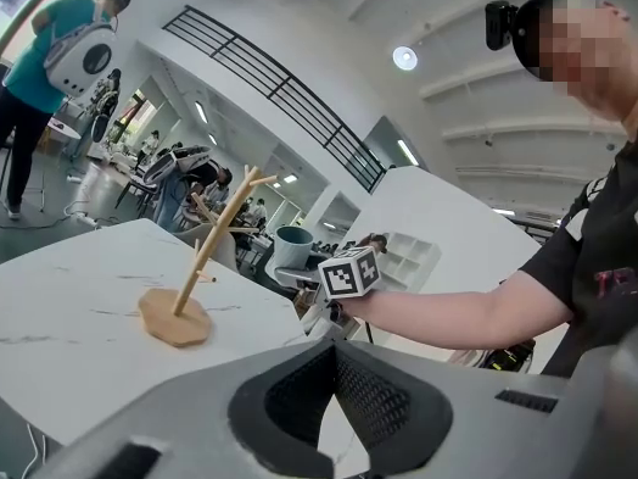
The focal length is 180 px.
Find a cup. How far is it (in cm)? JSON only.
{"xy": [295, 245], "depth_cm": 34.7}
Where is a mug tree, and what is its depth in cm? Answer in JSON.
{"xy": [214, 245], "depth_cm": 29.9}
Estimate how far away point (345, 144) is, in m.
3.783
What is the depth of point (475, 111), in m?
3.246
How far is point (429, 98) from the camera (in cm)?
370.3
